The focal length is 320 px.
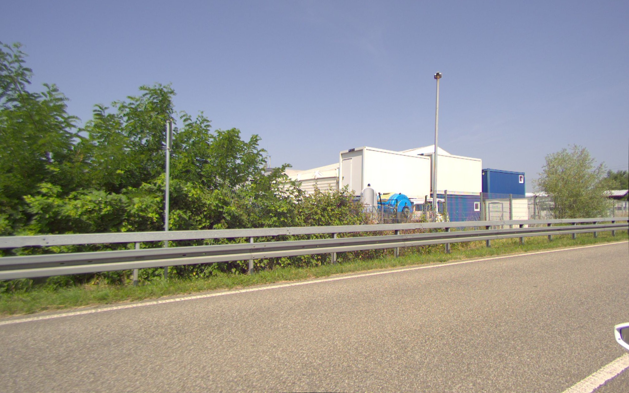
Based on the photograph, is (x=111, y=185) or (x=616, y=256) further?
(x=616, y=256)

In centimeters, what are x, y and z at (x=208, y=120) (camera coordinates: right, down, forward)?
(-317, -220, 940)

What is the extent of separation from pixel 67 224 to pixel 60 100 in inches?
122

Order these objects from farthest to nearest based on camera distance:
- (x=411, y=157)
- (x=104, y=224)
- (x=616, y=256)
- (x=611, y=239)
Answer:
(x=411, y=157)
(x=611, y=239)
(x=616, y=256)
(x=104, y=224)

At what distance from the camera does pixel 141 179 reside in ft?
25.8

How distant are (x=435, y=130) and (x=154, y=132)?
10.0m

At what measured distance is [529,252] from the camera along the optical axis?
9.42m

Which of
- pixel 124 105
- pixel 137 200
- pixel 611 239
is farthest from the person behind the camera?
pixel 611 239

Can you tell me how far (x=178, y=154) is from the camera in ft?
29.3

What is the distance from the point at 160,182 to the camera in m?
6.94

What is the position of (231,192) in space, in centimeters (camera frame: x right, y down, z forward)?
(-223, -16, 838)

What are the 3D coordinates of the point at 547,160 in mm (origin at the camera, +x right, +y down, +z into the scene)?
(13122, -2090, 18380)

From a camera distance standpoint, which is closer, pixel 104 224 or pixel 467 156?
pixel 104 224

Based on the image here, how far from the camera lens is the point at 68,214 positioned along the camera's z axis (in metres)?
6.09

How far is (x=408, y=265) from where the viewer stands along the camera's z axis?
7.13 metres

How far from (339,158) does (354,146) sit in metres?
1.57

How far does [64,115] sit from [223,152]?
11.5 ft

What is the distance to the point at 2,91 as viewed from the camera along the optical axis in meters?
6.17

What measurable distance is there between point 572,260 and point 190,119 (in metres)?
10.7

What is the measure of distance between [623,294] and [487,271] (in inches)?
80.6

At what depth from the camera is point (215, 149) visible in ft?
28.1

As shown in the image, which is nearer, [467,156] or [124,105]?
[124,105]

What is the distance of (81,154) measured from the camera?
7.42 metres
